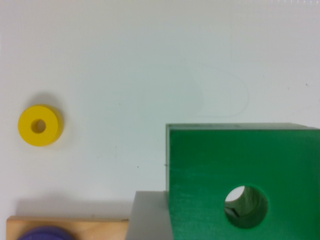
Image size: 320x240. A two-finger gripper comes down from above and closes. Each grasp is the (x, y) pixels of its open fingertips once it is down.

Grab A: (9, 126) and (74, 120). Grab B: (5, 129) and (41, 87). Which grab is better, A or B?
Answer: A

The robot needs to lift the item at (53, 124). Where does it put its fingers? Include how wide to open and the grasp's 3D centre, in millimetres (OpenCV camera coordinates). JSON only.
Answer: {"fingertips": [[39, 95], [45, 154]], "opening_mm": 68, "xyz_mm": [-136, 7, 353]}

